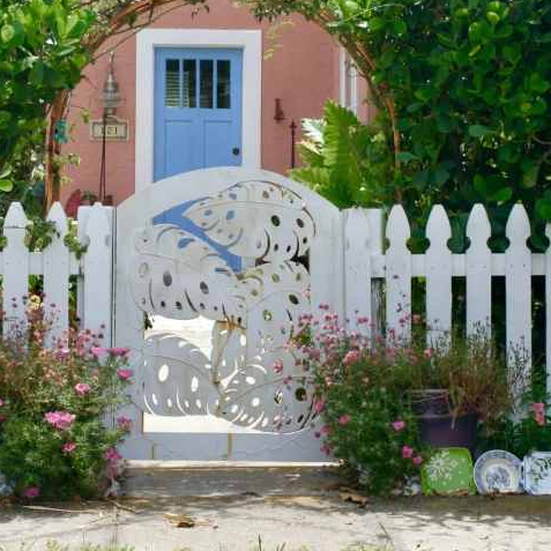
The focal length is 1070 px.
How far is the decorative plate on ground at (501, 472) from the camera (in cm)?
455.1
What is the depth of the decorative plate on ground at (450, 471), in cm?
452.3
